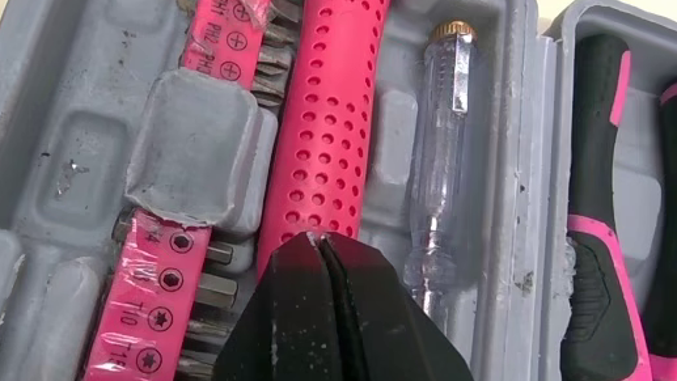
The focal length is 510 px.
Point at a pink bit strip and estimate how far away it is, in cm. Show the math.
Location: (135, 352)
Opposite edges: (96, 335), (178, 356)
Span in the image = √((178 − 96)² + (356 − 335)²) = 85 px
Physical span ≈ 1.6 cm
Depth = focal length × physical span / span in the image = 510 × 1.6 / 85 = 9.6 cm
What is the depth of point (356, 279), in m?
0.08
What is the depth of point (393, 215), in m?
0.12
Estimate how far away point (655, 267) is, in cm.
13.7
